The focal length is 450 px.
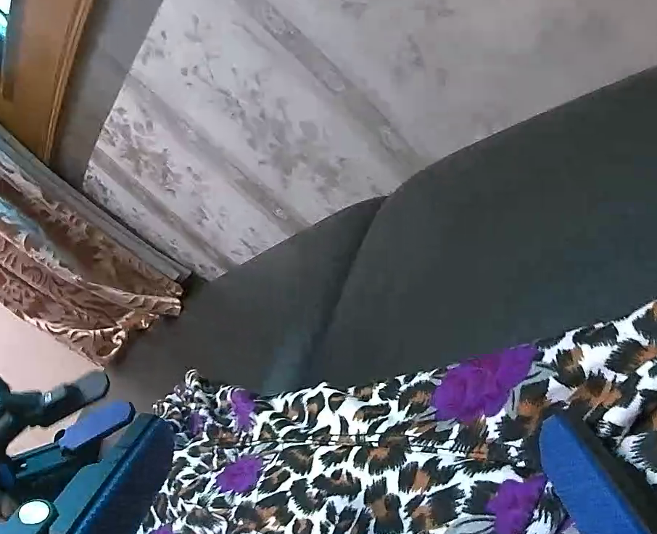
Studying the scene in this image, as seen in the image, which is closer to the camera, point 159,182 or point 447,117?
point 447,117

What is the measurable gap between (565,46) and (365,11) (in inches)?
5.19

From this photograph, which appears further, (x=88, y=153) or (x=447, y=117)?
(x=88, y=153)

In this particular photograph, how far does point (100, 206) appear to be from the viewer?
0.597 m

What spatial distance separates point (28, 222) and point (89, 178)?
112mm

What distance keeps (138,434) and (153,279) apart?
1.889ft

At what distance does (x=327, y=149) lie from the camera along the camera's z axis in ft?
1.243

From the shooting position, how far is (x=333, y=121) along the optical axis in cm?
35.2

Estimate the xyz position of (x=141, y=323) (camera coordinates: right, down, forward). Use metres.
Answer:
(-0.327, 0.096, 0.727)

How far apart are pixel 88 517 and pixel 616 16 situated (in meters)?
0.307

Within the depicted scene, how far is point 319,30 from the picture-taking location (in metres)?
0.290

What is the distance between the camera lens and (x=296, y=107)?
35.6 centimetres

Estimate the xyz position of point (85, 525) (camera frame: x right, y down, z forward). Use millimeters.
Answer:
(-47, 48, 65)

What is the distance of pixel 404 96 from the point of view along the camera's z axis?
1.003ft

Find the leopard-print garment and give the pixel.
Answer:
(428, 501)

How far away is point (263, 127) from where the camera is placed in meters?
0.390

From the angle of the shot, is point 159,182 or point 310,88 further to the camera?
point 159,182

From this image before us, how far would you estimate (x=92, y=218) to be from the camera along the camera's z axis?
0.586 meters
